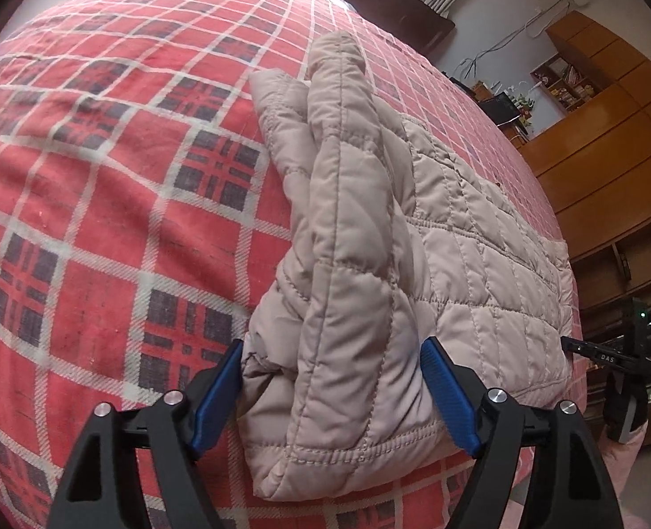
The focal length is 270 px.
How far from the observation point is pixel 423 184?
162 mm

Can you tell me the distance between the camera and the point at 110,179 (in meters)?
0.103

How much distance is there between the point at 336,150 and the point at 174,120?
11.1cm

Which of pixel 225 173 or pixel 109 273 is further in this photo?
pixel 225 173

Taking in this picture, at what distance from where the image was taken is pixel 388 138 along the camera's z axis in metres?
0.152

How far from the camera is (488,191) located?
0.735 feet

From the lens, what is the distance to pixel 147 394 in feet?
0.278

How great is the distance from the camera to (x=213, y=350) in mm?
106

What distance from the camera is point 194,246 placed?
0.117m

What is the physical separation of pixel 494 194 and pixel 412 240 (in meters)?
0.166

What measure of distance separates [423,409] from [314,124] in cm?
13.1

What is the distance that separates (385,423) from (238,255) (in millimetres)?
98

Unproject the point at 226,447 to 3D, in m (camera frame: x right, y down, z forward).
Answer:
(-0.043, 0.077, 0.092)

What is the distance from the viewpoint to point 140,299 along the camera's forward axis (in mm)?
97

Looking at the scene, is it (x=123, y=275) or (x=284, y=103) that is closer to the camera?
(x=123, y=275)

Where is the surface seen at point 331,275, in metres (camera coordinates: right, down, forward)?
(0.002, 0.004, 0.086)

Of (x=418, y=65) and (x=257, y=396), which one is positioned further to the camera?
(x=418, y=65)

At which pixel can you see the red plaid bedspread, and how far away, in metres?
[113,180], 0.104 metres
